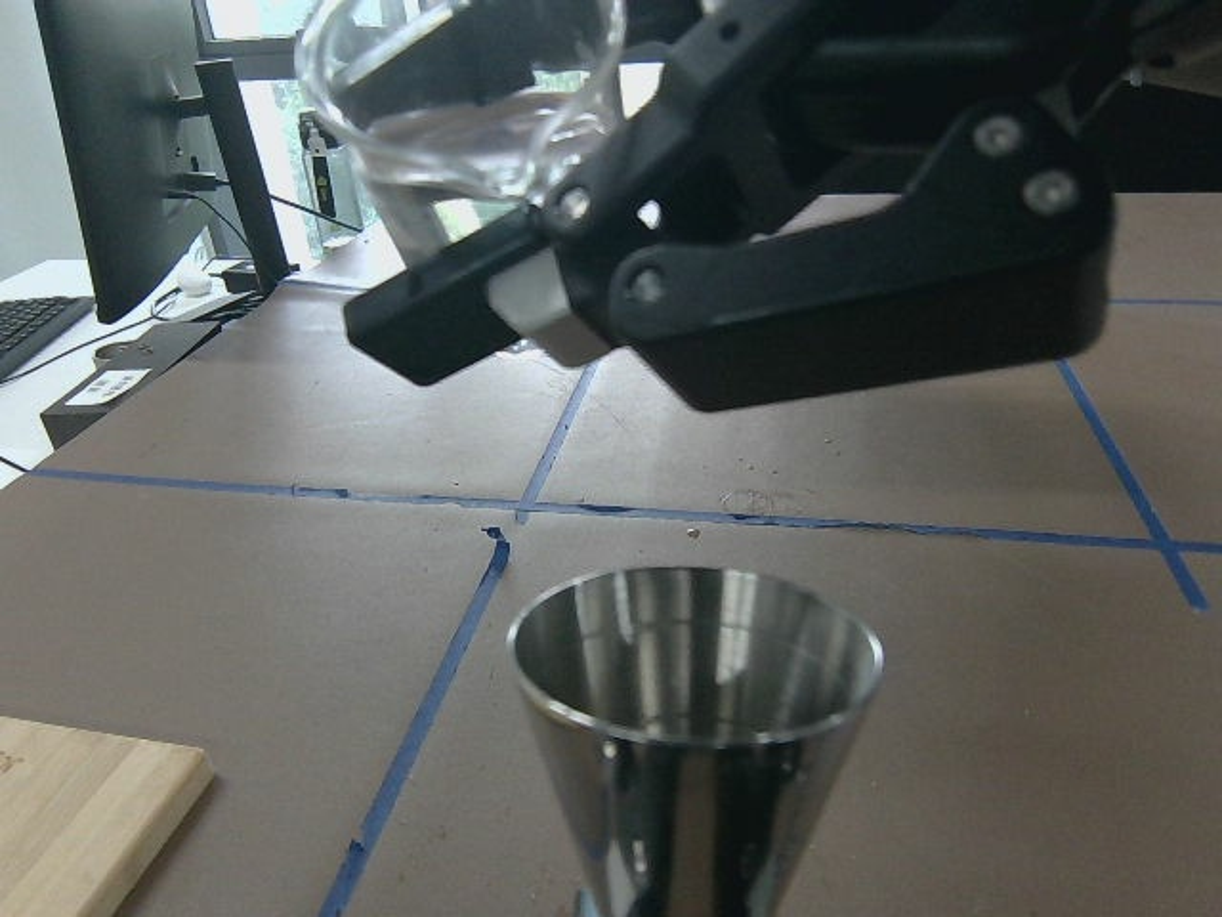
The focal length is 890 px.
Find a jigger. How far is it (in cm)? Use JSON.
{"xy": [701, 763], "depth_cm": 16.0}
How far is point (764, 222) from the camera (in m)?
0.145
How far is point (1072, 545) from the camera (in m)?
0.538
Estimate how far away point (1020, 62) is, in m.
0.115
